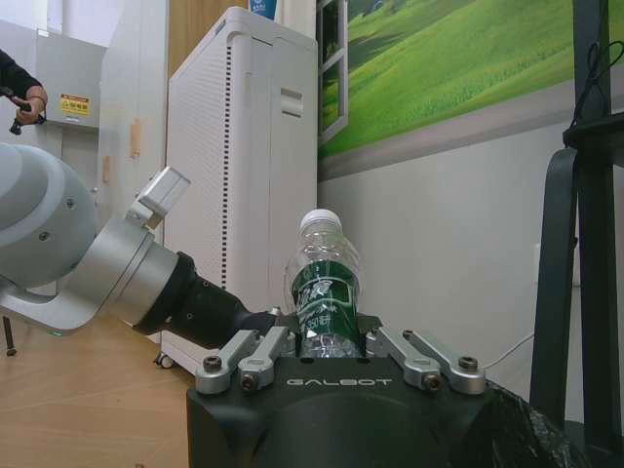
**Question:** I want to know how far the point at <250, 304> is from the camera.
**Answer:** 98.2 cm

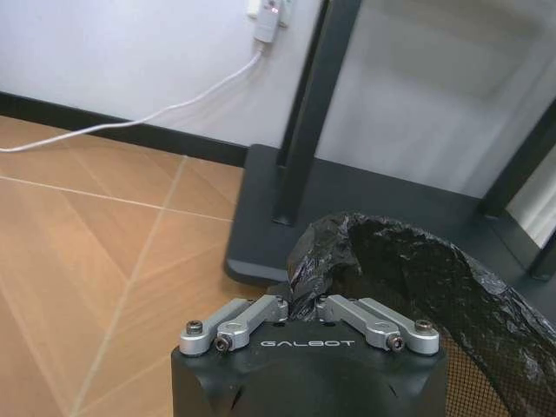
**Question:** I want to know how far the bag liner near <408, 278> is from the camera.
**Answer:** 27.9 cm

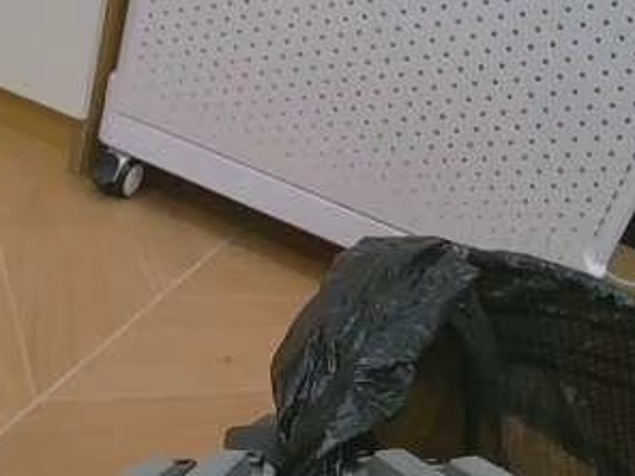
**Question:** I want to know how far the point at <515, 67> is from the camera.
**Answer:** 78.0 cm

